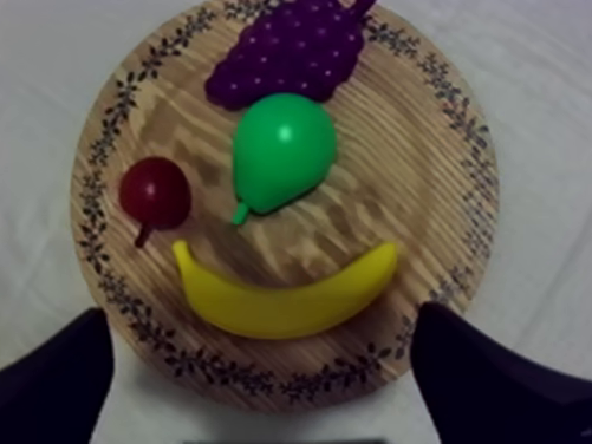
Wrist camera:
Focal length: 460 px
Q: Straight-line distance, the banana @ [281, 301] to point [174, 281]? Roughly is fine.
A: Estimated: 0.09 meters.
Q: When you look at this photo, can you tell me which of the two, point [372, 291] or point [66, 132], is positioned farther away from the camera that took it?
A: Point [66, 132] lies farther out.
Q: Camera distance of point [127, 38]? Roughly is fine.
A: Roughly 0.36 meters.
